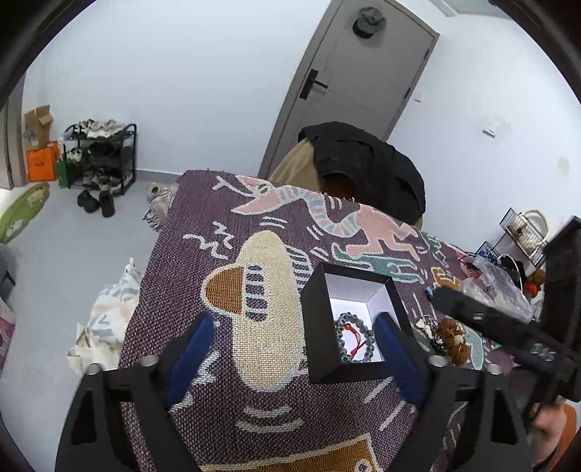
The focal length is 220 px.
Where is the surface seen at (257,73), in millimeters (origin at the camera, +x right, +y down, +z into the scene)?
(-230, -1176, 1103)

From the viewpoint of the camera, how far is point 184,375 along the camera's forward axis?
0.235ft

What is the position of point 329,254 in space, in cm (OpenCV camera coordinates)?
(6.0, 0.3, 35.5)

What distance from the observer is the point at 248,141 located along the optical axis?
1.463 metres

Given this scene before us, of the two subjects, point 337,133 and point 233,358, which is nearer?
point 233,358

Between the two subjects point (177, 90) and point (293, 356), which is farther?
point (177, 90)

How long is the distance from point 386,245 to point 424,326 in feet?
0.661

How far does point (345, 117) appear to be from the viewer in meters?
1.420

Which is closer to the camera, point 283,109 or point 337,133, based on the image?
point 337,133

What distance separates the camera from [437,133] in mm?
1081

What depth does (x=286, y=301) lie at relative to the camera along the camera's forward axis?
0.257 m

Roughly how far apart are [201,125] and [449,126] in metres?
1.660

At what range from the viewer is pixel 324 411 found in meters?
0.174

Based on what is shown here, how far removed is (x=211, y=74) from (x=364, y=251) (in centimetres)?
148.2

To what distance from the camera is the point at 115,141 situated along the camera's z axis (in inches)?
39.94

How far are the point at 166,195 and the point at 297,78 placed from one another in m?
1.378

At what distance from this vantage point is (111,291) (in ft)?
1.323

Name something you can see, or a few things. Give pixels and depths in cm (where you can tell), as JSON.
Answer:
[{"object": "black jacket", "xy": [367, 163], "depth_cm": 61.7}, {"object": "wire rack", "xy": [519, 231]}, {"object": "brown bead bracelet", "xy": [438, 345]}, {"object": "black box", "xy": [320, 327], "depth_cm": 20.3}, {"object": "shoe rack", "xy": [102, 160]}, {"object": "patterned cloth", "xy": [232, 225], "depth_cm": 32.1}]
